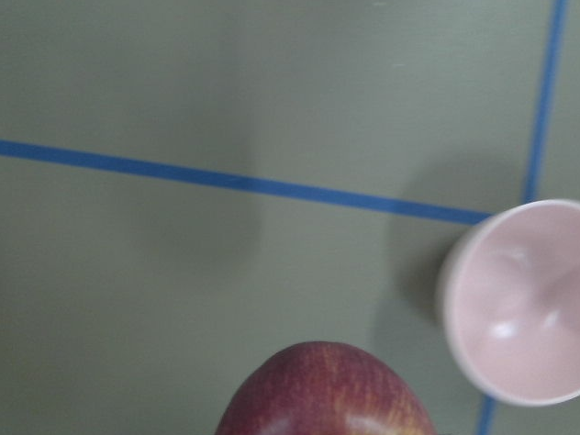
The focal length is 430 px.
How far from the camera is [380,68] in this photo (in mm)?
296

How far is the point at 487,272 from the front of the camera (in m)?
0.299

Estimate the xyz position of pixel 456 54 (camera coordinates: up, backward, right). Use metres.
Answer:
(0.114, -0.299, 0.117)

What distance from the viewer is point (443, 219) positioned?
0.303m

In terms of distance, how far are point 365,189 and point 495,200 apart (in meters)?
0.095

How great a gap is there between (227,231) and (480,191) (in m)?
0.182

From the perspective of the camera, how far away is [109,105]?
285mm

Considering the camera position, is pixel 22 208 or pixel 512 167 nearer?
pixel 22 208

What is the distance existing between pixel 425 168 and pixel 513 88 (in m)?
0.086

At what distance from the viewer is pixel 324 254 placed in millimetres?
298

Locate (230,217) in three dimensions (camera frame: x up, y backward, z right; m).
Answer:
(0.000, -0.293, -0.041)

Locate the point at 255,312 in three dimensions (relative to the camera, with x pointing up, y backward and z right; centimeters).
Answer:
(-6.6, -29.6, -2.4)

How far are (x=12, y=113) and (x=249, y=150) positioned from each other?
15.7cm

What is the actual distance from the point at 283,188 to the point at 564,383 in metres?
0.223

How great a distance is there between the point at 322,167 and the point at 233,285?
10.3cm

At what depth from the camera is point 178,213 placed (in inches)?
11.45

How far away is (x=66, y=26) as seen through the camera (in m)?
0.281

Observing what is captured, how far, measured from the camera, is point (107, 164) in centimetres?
28.7

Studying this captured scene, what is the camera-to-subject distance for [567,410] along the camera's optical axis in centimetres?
31.8
